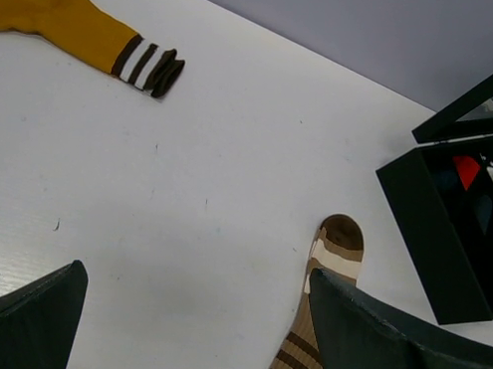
Assess: does a 300 millimeters forward motion of the gripper leave the fingertips short of the striped cuff located at (147, 67)?
yes
Is the gripper located left or right of the striped cuff located at (147, 67) in the camera view?
right
